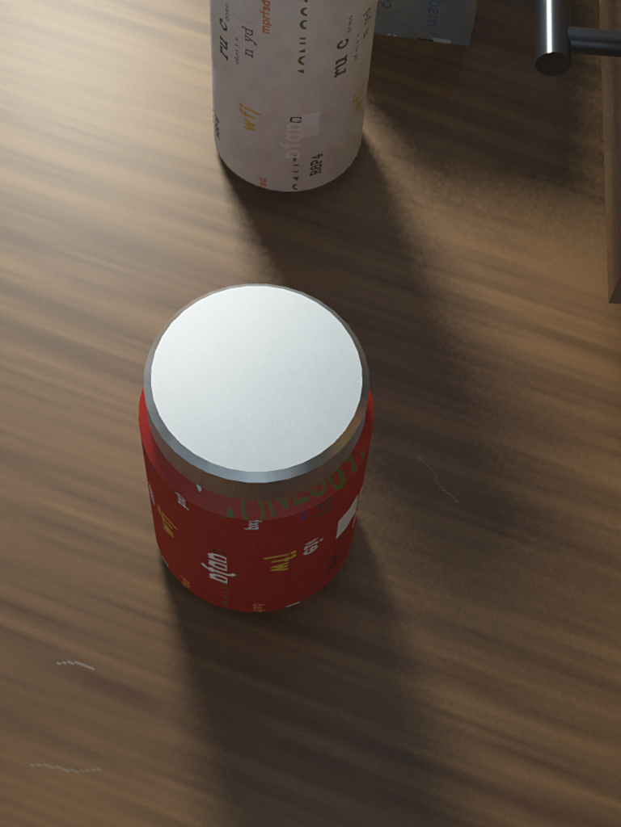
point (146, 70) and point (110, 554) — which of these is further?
point (146, 70)

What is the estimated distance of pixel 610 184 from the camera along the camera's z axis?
0.48 meters

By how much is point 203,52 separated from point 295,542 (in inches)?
8.99

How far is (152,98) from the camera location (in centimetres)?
52.6

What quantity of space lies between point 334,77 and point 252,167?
2.11 inches

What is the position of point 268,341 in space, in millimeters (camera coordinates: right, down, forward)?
(-11, -19, 369)

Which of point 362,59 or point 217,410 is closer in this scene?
point 217,410

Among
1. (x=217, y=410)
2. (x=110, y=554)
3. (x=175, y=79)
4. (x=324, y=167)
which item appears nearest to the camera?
(x=217, y=410)

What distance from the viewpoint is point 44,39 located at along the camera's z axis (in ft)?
1.76

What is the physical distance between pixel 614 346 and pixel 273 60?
0.15 m

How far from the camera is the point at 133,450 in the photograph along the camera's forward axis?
462 mm

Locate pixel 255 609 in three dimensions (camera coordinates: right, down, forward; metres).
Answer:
(-0.016, 0.059, 0.430)

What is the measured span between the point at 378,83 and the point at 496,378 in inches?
5.06

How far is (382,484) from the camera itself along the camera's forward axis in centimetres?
46.0

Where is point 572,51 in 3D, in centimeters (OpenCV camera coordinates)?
(8.0, -11.0, 43.9)

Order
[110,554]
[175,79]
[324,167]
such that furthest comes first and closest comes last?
[175,79]
[324,167]
[110,554]

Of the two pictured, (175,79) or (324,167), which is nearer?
(324,167)

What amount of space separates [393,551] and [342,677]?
0.04 meters

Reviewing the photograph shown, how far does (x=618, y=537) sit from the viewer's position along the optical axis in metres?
0.46

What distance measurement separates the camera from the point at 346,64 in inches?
17.85

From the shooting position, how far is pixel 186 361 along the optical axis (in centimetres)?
36.6

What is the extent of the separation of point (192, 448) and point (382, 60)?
9.36 inches

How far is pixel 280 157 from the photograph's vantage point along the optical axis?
19.16 inches
